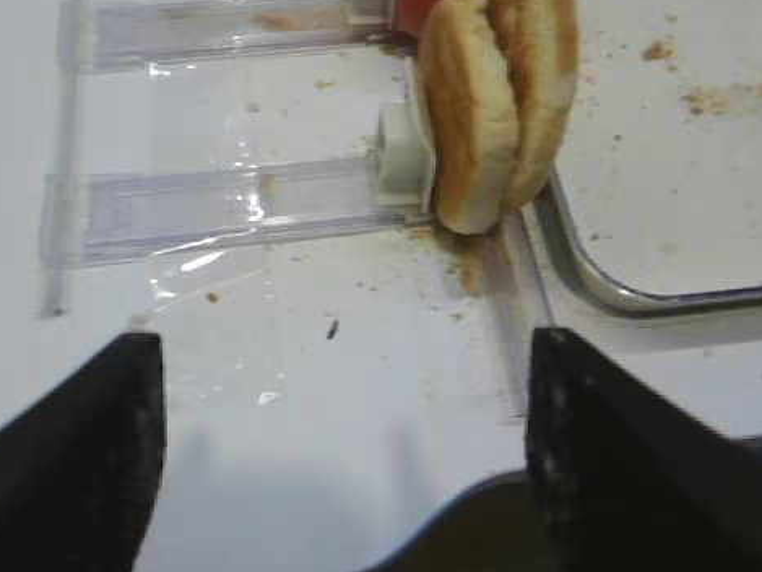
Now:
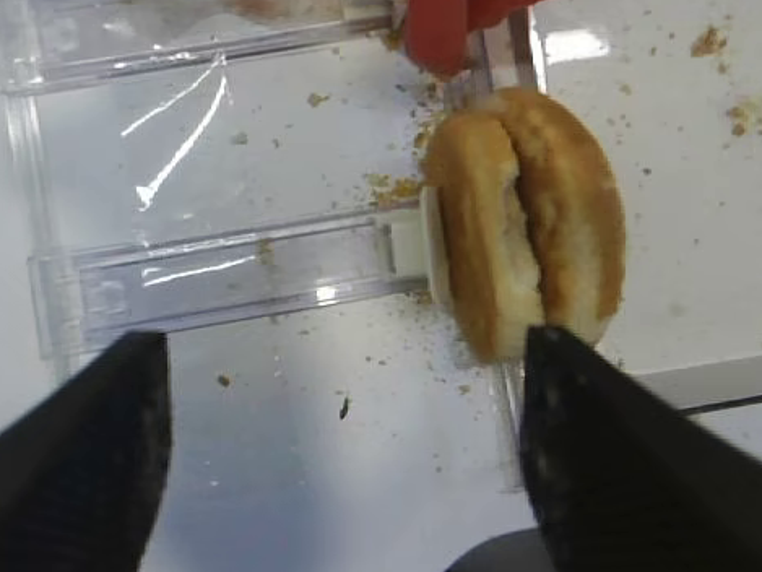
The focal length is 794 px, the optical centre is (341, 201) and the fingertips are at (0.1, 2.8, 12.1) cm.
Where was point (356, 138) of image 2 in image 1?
[355, 112]
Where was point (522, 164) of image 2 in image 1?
out of view
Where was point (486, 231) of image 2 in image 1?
[461, 39]
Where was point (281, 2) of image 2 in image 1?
[299, 21]
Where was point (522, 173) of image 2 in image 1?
[491, 2]
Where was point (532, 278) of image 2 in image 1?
[503, 64]
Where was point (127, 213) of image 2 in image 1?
[145, 156]
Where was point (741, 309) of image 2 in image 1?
[730, 249]
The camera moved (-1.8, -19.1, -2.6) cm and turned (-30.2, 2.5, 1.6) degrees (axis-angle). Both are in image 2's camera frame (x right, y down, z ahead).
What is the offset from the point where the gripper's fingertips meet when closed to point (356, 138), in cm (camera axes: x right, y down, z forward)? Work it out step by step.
Match in image 1: (355, 112)
Lens distortion: small
Corrected for the turn = (355, 112) rotated by (30.2, -2.5, -1.6) degrees = (309, -389)
Shift in y = -389 - 138 = -527 px
Pixels from centre = -389 - 201 = -590 px
Depth = (focal length * move down - pixels from centre * move ahead) / shift = (794 * (-19.1) - (-590) * (-2.6)) / (-527) = (-15165.4 - 1534) / (-527) = -16699.4 / (-527) = 31.7 cm
Right of the camera = (x - centre x) * depth / focal length = (356 - 341) * 31.7 / 794 = 0.6 cm
Down from the camera = (y - centre y) * depth / focal length = (138 - 201) * 31.7 / 794 = -2.5 cm
Offset = (right, down, depth) - fingertips = (0.6, -2.5, 31.7) - (0.1, 2.8, 12.1) = (0.5, -5.3, 19.6) cm
Would closing now pinch that exact spot? no
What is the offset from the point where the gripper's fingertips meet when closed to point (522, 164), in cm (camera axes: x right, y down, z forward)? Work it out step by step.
Match in image 1: out of view, so can't triangulate
Depth ~ 23.7 cm
Right of the camera = (x - centre x) * depth / focal length = (522 - 341) * 23.7 / 794 = 5.4 cm
Down from the camera = (y - centre y) * depth / focal length = (164 - 201) * 23.7 / 794 = -1.1 cm
Offset = (right, down, depth) - fingertips = (5.4, -1.1, 23.7) - (0.1, 2.8, 12.1) = (5.3, -3.9, 11.6) cm
Would closing now pinch that exact spot? no
